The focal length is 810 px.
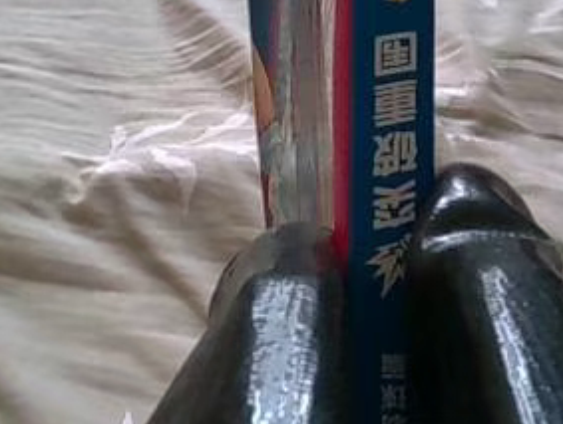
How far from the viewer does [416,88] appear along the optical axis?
0.084 meters

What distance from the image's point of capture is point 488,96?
448mm

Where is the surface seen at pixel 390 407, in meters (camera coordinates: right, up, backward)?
(0.012, -0.021, -0.084)

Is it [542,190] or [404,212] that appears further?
[542,190]

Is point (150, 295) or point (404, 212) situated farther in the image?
point (150, 295)

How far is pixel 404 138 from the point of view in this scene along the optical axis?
84 mm

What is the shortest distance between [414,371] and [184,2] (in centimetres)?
50.9

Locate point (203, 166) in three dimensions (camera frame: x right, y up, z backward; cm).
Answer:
(-4.1, 2.4, -42.5)

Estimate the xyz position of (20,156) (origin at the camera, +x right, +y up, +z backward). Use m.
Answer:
(-0.144, 0.031, -0.454)

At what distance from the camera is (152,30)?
0.538 m

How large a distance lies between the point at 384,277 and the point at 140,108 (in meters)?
0.410

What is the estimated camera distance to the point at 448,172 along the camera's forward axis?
85mm

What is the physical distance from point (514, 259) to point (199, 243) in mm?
330

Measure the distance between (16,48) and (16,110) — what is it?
7.1 cm

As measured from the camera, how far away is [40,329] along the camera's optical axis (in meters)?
0.375

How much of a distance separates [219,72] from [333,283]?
0.428m

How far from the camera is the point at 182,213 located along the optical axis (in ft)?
1.339

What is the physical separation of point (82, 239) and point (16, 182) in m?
0.060

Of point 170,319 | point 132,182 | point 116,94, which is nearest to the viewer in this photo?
point 170,319

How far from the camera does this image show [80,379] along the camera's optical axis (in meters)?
0.354

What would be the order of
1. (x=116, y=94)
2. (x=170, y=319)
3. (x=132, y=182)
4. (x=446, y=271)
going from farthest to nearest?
1. (x=116, y=94)
2. (x=132, y=182)
3. (x=170, y=319)
4. (x=446, y=271)

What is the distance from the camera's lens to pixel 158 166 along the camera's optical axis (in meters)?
0.430

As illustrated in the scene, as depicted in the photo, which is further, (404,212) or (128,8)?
(128,8)
